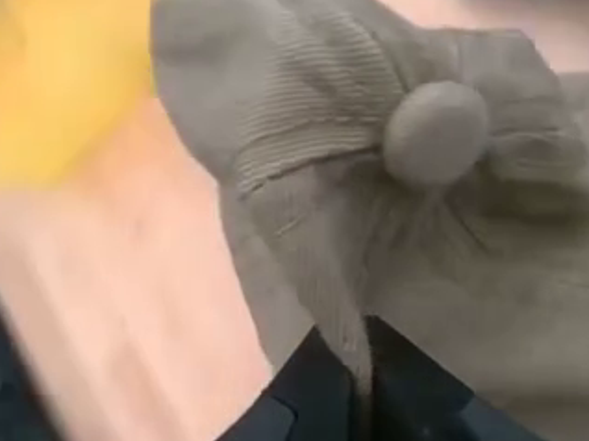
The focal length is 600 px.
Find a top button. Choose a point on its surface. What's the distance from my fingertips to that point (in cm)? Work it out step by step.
Where the fingertips would meet: pixel (354, 356), depth ≈ 10.9 cm
Top button: pixel (434, 130), depth ≈ 10.2 cm
Ahead = object depth - fingertip depth = 10.2 - 10.9 = -0.7 cm
Right of the fingertips ≈ 1.3 cm
Down from the fingertips ≈ -4.0 cm
Distance = sqrt(ahead^2 + right^2 + down^2) = sqrt((-0.7)^2 + 1.3^2 + (-4.0)^2) = 4.3 cm
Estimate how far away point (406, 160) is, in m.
0.104
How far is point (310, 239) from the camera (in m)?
0.099
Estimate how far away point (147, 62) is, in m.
0.472
